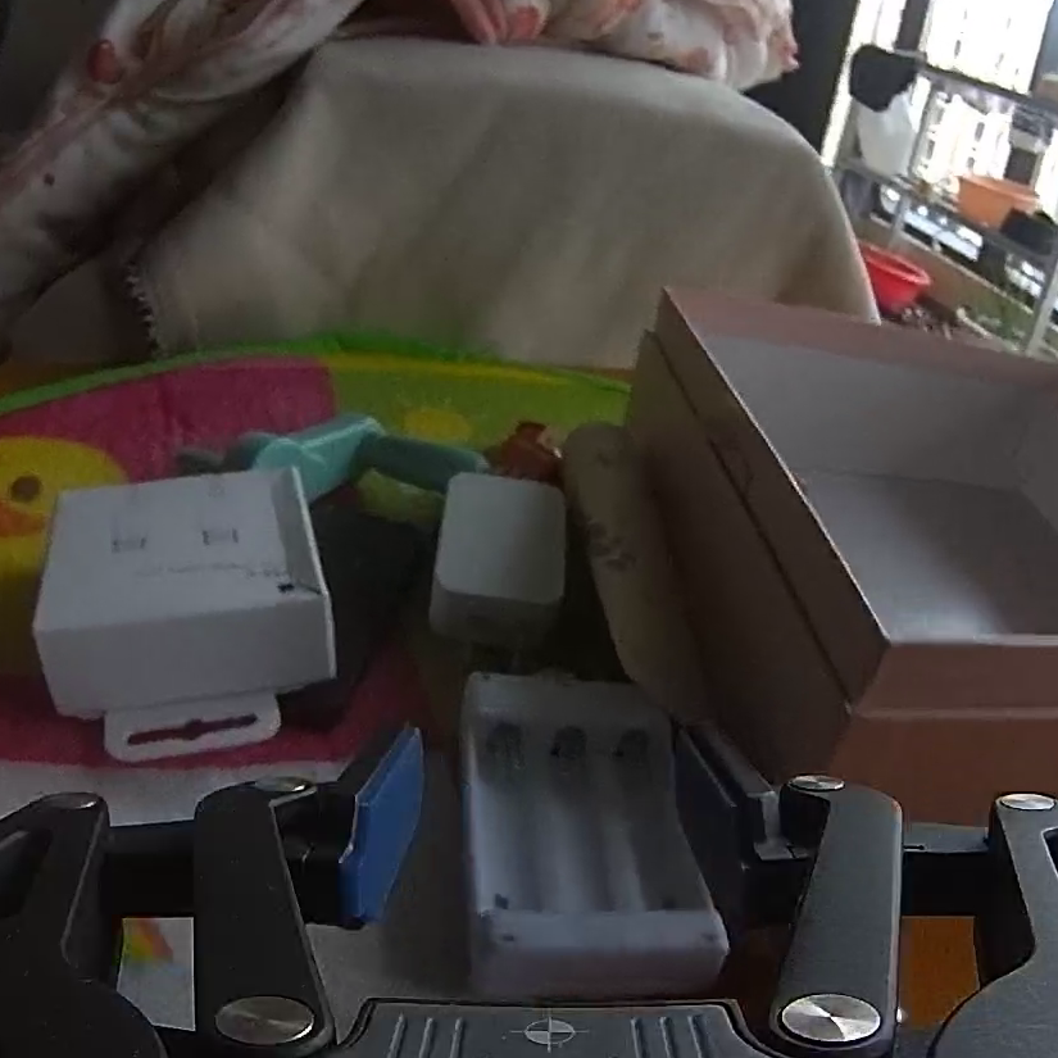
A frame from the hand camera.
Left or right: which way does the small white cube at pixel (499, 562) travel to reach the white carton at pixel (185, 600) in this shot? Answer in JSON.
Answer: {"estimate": "left"}
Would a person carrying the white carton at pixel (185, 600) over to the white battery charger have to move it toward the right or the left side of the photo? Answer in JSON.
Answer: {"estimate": "right"}
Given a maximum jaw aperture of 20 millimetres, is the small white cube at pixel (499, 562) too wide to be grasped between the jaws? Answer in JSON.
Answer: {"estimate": true}
